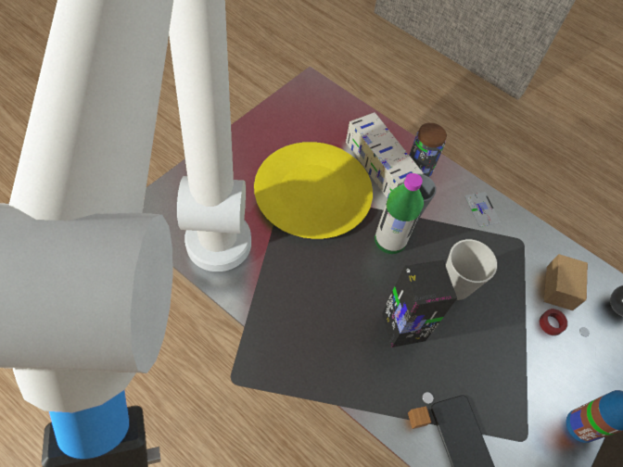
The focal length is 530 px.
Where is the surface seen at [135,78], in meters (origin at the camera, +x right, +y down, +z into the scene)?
(-0.113, -0.101, 0.351)

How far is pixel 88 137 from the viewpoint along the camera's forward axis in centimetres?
32.2

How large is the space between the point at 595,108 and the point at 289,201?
1800 mm

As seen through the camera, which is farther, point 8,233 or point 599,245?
point 599,245

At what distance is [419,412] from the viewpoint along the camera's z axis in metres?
0.900

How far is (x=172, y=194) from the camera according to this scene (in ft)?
3.715

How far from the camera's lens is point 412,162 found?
3.709 feet

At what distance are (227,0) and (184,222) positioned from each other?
1.854 meters

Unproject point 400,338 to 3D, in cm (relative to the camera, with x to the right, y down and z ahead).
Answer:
(16.3, 19.1, 94.9)

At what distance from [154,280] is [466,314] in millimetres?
822

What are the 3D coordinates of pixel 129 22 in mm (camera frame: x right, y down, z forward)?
(-119, -138, 356)

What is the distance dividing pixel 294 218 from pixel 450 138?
3.993ft

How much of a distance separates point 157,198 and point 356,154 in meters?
0.448

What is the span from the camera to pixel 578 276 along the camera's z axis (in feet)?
3.376

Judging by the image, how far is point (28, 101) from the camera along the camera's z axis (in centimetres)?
204.6

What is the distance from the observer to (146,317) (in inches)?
12.36

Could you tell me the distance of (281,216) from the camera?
1107mm

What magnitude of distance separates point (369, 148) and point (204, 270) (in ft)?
1.423

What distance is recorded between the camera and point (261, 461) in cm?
144.9
